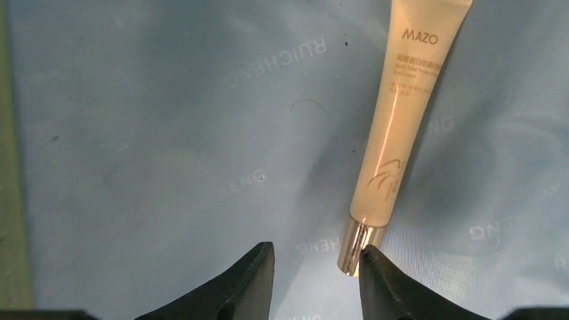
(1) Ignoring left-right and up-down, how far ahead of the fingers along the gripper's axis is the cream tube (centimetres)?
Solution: 5.2 cm.
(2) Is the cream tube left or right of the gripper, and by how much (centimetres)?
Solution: Right: 4.1 cm.
